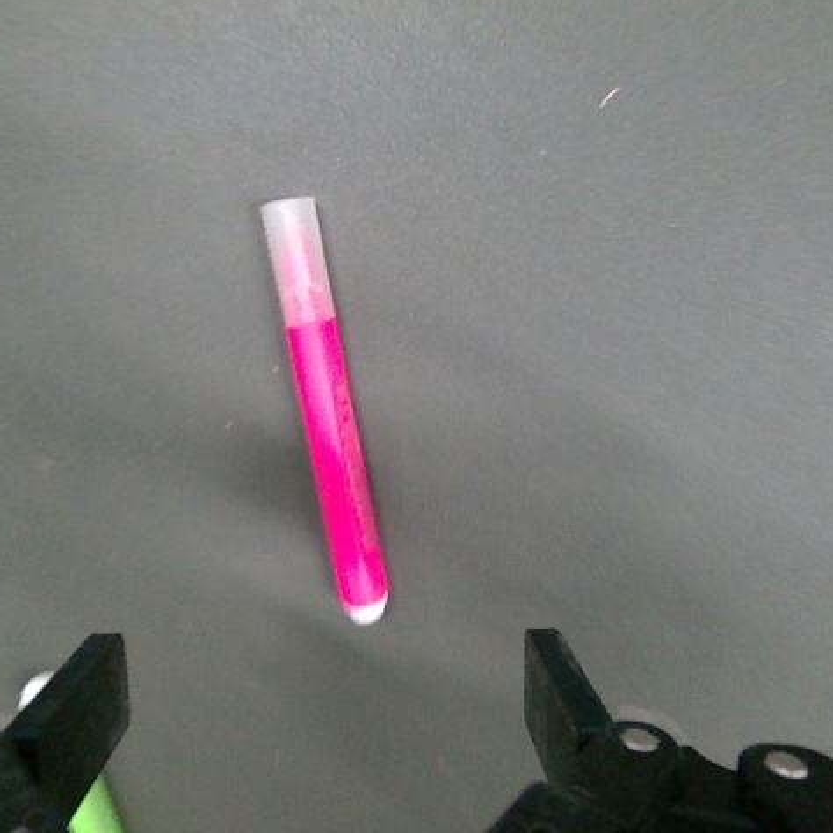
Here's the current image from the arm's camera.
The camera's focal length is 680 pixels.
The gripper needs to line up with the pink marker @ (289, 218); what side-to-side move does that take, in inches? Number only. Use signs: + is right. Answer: -0.5
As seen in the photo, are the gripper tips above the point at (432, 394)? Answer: no
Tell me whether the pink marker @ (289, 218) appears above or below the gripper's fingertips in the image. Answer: above
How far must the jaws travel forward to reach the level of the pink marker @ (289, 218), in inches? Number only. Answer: 1.6
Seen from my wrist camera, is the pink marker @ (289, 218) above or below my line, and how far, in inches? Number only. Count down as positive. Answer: -4.6
